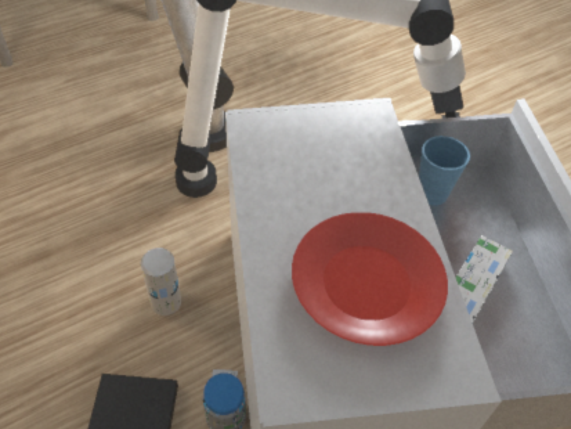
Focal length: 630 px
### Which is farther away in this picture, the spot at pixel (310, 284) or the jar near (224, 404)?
jar near (224, 404)

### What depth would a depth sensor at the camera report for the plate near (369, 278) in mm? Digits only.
755

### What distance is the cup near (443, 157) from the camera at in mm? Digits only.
1011

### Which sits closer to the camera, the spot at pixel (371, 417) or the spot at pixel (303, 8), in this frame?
spot at pixel (371, 417)

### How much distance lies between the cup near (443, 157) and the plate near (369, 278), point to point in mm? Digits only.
342

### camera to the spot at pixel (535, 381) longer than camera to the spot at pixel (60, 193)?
Nope

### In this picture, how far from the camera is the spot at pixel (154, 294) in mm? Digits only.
1012

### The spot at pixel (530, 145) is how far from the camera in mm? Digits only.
956

